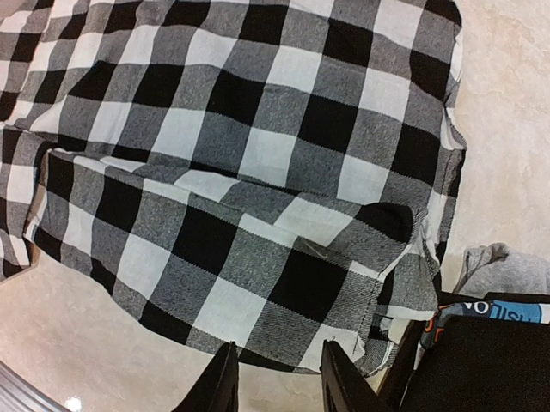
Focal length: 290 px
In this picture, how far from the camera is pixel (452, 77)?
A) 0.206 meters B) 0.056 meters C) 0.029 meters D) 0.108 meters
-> A
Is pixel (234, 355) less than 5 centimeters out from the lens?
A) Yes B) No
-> B
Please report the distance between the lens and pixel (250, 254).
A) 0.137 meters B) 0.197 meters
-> B
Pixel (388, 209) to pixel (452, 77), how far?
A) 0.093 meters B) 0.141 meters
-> B
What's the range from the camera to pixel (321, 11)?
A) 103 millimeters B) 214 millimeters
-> B
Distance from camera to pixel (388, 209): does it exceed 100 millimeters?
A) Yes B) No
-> A
